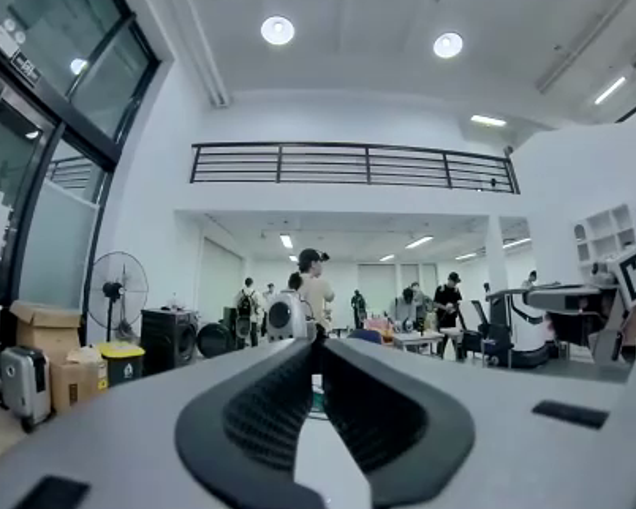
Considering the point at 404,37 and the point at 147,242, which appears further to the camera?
the point at 404,37

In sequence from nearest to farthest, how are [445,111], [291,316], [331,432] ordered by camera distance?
[331,432]
[291,316]
[445,111]

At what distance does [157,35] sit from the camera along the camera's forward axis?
228.2 centimetres

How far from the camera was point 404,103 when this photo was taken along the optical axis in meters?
4.403

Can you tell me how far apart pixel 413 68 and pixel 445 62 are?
0.887 metres

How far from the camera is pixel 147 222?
114.53 inches

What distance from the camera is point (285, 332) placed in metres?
1.643

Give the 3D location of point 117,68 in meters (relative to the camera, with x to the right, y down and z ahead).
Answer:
(-2.777, -2.468, 2.079)

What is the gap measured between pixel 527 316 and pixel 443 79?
523.2 cm

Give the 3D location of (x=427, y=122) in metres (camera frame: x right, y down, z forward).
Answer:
(2.347, -2.742, 4.304)

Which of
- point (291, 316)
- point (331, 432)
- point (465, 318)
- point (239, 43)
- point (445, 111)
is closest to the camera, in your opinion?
point (331, 432)

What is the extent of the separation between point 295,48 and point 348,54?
1263 mm

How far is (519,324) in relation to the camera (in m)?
2.615

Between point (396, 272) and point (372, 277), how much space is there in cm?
78.3

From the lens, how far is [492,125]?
513.3 centimetres

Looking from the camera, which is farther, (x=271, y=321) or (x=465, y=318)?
(x=465, y=318)

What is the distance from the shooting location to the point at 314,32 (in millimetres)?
3616

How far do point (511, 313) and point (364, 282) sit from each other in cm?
506.3

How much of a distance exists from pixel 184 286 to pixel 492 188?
244.75 inches

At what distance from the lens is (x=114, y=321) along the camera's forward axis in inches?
87.91

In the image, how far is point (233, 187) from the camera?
12.262ft

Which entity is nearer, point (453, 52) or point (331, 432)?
point (331, 432)

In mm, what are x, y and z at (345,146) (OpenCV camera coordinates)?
(501, -1929, 3961)
